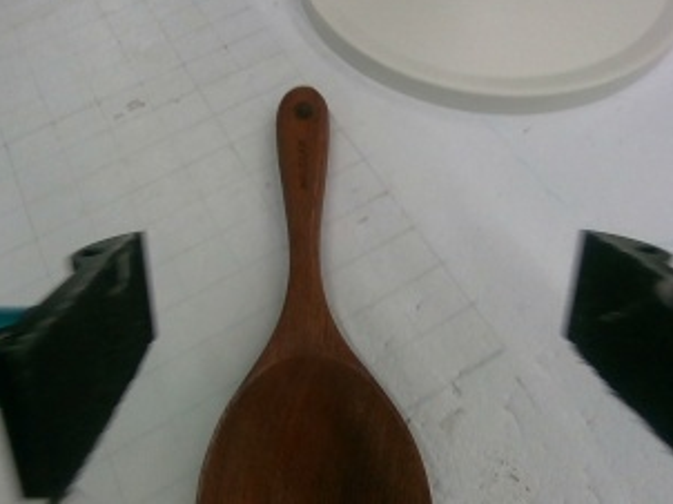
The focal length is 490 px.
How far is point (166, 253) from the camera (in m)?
0.204
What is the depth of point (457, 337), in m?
0.182
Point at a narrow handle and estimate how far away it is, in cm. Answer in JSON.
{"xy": [301, 108], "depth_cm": 21.7}
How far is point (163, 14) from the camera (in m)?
0.266
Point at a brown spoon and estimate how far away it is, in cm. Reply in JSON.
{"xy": [313, 442], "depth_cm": 15.7}
